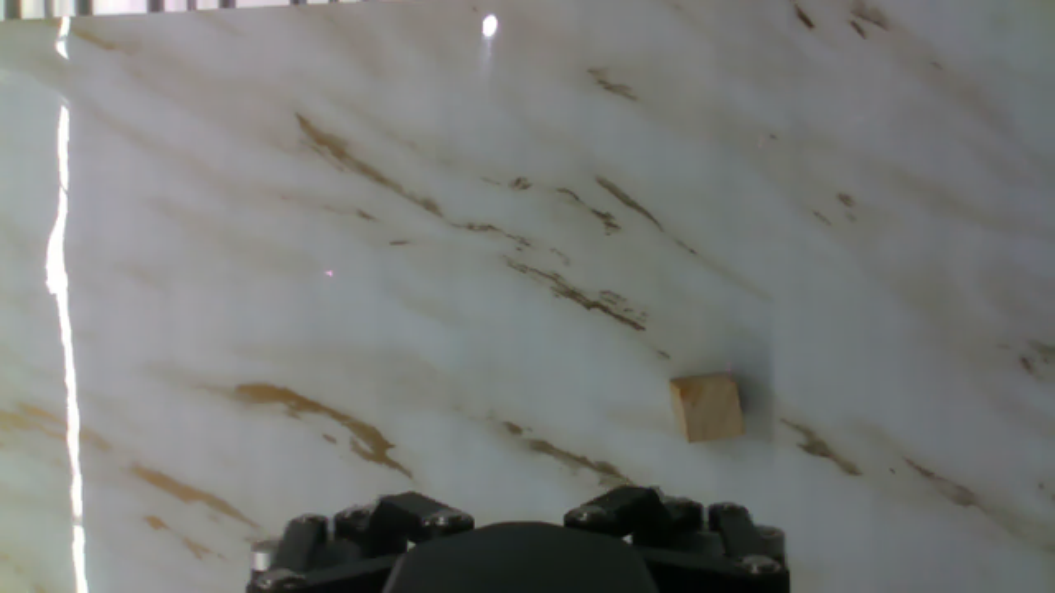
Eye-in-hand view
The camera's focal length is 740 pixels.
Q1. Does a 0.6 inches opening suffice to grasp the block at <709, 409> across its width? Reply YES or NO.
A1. NO.

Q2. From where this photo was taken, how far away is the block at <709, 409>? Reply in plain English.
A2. Estimated at 15.7 inches.

